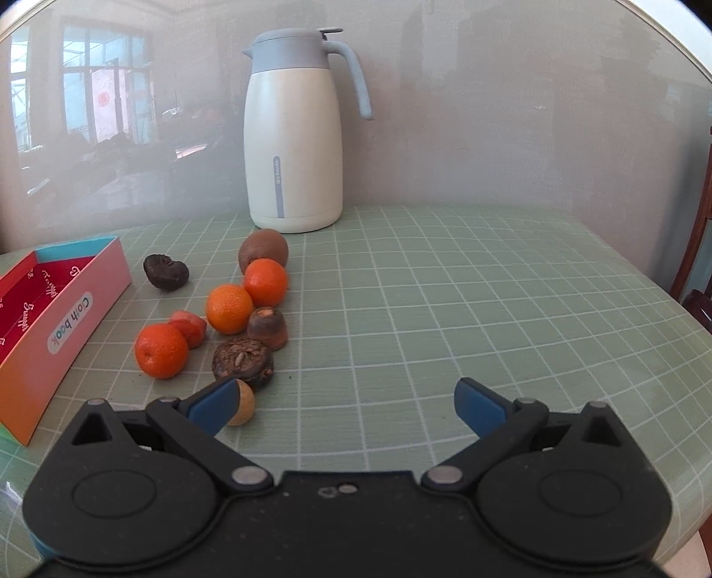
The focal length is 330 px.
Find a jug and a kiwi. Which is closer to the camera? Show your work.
Jug: pixel (293, 123), depth ≈ 33.3 cm
Kiwi: pixel (265, 243), depth ≈ 29.1 cm
Depths: 29.1 < 33.3
Answer: kiwi
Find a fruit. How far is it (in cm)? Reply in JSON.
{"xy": [161, 346], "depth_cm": 19.3}
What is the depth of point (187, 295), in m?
0.295
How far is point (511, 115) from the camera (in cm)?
43.9
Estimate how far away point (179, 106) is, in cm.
40.0
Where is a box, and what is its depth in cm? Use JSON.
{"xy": [67, 287], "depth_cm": 20.5}
